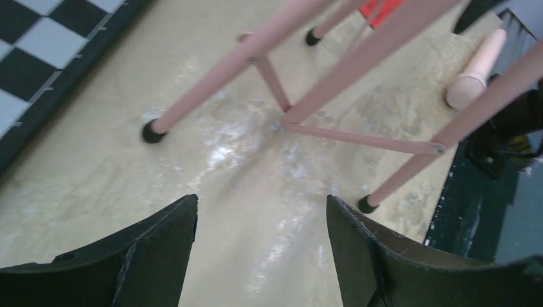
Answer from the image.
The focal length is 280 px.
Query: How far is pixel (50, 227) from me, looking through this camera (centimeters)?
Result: 21.7 cm
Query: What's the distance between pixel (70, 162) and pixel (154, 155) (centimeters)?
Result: 6.7 cm
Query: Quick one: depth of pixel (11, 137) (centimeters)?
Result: 20.6 cm
